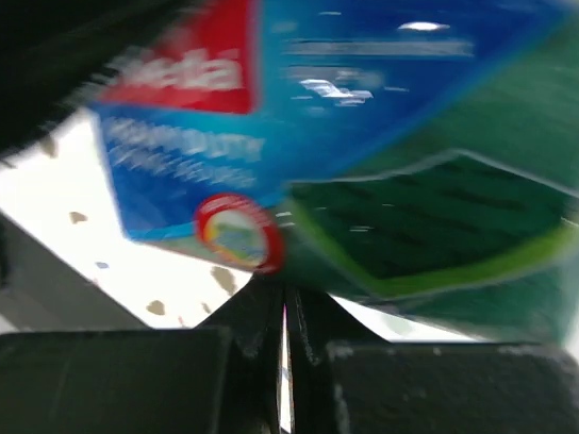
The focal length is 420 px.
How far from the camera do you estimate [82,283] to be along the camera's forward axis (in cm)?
28.6

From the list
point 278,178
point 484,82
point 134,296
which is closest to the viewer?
point 484,82

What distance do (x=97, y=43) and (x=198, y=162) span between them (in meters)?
0.03

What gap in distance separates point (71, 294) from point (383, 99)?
296mm

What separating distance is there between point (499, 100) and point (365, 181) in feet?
0.08

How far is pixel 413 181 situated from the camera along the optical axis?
7.4cm

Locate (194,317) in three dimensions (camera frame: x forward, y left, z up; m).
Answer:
(0.243, 0.055, -0.058)

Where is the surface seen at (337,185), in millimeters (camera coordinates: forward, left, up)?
(80, -9, 6)

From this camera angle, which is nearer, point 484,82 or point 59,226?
point 484,82

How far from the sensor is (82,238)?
263 millimetres

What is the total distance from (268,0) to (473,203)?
0.165ft

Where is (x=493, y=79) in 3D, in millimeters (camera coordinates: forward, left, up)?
(63, -31, 21)

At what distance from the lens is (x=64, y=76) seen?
2.79 inches

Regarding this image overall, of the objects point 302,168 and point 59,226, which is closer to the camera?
point 302,168

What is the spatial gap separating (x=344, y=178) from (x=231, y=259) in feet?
0.12

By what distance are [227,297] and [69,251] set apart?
128mm

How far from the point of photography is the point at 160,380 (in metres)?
0.03

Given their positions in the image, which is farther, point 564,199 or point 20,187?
point 20,187

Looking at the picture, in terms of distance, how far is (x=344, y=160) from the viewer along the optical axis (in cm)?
7.7

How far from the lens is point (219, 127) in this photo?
87 millimetres

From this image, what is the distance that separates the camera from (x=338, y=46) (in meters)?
0.07

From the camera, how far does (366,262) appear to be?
86 millimetres

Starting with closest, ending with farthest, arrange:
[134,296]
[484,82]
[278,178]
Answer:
[484,82], [278,178], [134,296]
